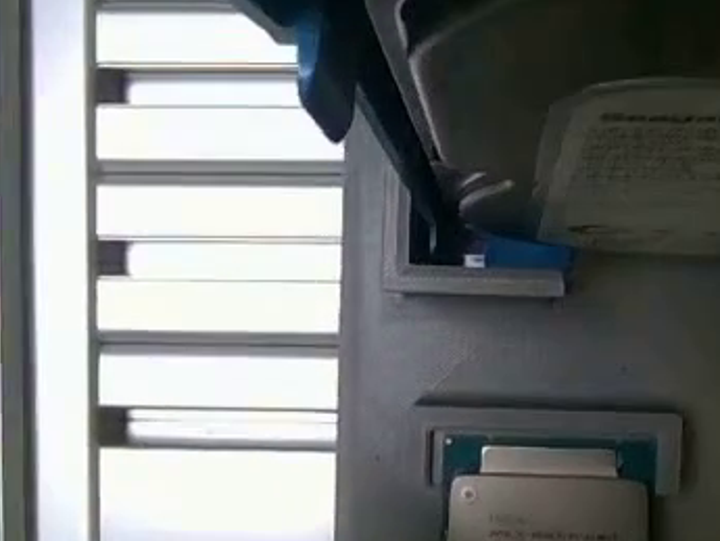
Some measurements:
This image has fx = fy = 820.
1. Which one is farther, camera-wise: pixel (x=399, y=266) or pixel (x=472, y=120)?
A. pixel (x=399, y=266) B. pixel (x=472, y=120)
A.
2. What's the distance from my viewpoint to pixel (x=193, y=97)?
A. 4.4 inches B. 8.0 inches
B.
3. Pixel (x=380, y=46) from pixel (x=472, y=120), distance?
0.4 inches
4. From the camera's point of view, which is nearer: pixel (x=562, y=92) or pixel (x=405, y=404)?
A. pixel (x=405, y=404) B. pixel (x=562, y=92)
B.
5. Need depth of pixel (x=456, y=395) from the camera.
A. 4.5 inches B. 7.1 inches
B.
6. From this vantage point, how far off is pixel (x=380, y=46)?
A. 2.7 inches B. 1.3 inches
A.
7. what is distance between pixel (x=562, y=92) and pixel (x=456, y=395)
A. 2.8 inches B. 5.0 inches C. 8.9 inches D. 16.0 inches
B.
